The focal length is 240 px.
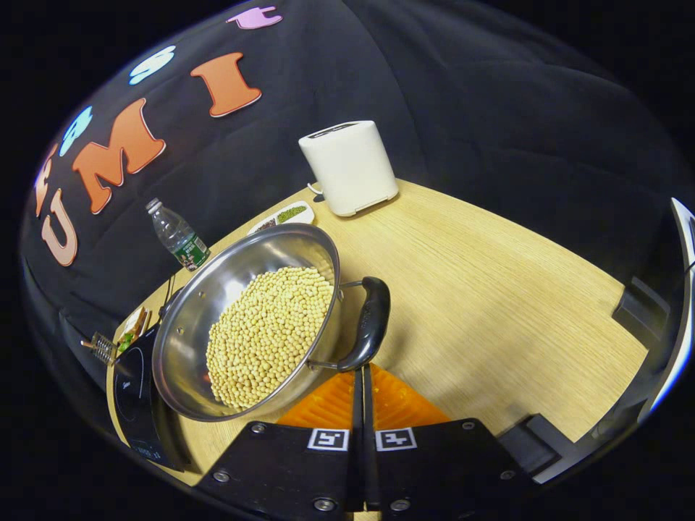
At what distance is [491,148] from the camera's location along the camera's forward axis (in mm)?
540

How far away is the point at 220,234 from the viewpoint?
0.69m

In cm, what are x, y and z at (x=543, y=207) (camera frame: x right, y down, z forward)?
(59.9, -19.4, 51.1)

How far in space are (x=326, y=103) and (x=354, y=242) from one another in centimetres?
61.4

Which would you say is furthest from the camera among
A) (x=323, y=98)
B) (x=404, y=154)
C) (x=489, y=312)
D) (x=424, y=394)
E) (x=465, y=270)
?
(x=404, y=154)

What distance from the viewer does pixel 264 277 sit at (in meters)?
0.31

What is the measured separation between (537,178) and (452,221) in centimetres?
49.8

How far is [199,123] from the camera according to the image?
1.532 ft

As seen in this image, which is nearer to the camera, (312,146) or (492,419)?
(492,419)

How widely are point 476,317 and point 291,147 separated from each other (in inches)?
28.52

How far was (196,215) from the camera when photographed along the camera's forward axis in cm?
62.1

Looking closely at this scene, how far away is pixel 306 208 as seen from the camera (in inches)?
19.27

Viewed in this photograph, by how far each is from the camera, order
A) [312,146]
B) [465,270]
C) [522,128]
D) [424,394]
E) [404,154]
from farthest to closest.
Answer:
1. [404,154]
2. [522,128]
3. [312,146]
4. [465,270]
5. [424,394]

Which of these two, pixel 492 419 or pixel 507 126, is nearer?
pixel 492 419

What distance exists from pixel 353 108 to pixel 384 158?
493 mm

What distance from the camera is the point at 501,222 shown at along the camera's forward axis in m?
0.25

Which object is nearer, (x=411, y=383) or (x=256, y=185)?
(x=411, y=383)

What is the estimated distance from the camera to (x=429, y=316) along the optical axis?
19.9 centimetres

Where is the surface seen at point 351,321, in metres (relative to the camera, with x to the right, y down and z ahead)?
(0.004, 0.070, 0.227)

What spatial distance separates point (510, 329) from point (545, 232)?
67.2 cm

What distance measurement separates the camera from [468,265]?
22.5 cm

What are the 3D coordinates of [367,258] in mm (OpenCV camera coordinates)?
(26, -3, 301)

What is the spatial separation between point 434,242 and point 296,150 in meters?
0.60
